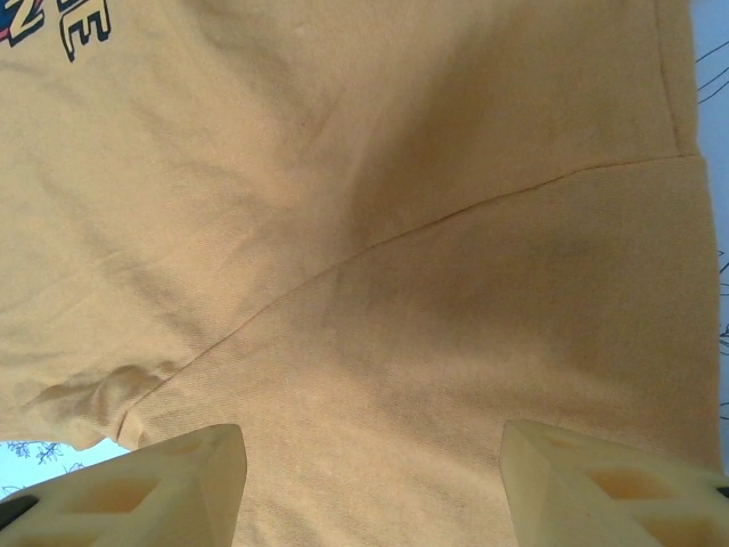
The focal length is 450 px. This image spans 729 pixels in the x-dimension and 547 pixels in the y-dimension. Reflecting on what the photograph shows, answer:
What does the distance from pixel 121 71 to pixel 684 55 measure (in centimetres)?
17.8

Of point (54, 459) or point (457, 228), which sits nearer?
point (457, 228)

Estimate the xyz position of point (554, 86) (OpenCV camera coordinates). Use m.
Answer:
(0.046, -0.046, 0.109)

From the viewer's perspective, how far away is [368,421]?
13.9 cm

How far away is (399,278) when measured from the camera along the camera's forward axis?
130mm

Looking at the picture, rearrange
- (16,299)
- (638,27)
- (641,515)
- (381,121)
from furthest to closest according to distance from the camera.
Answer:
(16,299), (381,121), (638,27), (641,515)

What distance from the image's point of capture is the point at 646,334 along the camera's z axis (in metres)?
0.11

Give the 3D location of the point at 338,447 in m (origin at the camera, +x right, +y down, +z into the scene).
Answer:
(-0.009, 0.056, 0.144)

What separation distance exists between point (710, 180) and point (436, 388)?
0.08 meters

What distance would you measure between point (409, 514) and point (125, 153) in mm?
162

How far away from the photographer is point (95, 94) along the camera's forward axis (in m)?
0.17

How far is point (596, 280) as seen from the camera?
110 millimetres

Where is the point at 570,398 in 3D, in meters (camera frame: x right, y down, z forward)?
(0.053, 0.033, 0.115)

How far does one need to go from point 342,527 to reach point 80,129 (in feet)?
0.59

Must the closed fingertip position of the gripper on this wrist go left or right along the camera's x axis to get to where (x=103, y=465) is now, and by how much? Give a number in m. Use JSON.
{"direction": "left", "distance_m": 0.045}

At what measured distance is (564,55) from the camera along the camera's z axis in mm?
108

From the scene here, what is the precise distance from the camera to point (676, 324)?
104 mm

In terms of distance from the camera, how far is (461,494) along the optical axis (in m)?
0.13

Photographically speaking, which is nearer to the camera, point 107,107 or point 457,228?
point 457,228

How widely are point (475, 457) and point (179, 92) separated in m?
0.15

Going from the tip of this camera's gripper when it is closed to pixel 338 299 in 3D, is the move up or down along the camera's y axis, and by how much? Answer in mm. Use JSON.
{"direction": "up", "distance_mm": 28}

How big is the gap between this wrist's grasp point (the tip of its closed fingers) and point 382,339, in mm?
44

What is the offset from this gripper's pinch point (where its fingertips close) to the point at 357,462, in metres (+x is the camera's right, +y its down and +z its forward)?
(-0.005, 0.025, 0.048)

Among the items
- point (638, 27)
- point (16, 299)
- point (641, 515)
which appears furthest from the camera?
point (16, 299)

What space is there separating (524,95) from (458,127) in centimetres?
1.8

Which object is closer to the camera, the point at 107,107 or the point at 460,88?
the point at 460,88

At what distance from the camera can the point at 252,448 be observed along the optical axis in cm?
15.8
